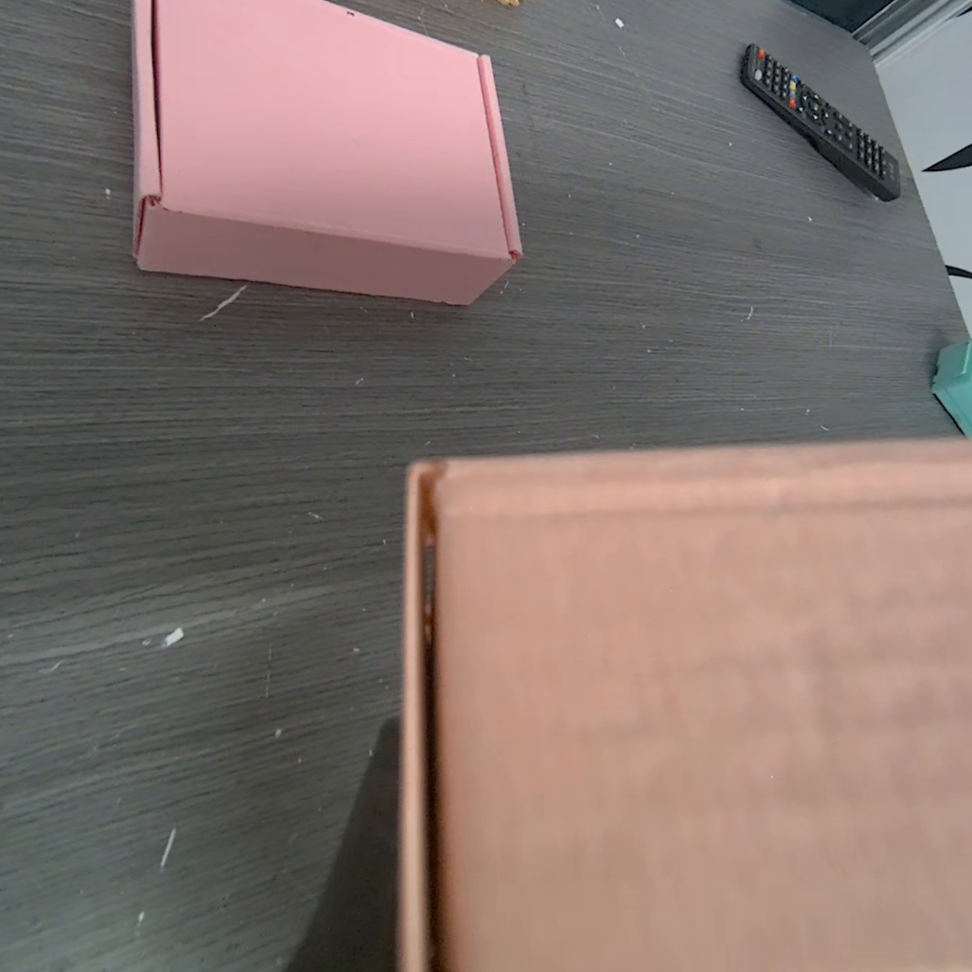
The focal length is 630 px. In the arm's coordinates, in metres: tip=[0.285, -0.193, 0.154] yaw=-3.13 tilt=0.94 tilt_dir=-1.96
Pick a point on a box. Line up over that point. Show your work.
Box: pixel (872, 710)
Spot straight below the gripper: (223, 713)
Error right in the image ~ 0.008 m
Error up in the image ~ 0.009 m
Image right, in the arm's axes = (cos(yaw), sin(yaw)) = (cos(-3.13), sin(-3.13)) = (-1.000, -0.012)
Image up, in the arm's axes = (-sin(yaw), cos(yaw)) = (0.012, -1.000)
Move = error right * image right + error up * image up = 0.008 * (-1.000, -0.012) + 0.009 * (0.012, -1.000) = (-0.008, -0.009) m
Target = tip + move = (0.285, -0.193) + (-0.008, -0.009) = (0.277, -0.202) m
Distance to move = sqrt((-0.008)**2 + (-0.009)**2) = 0.012 m
Lined up before the move (within 0.02 m)? 0.012 < 0.02, so yes
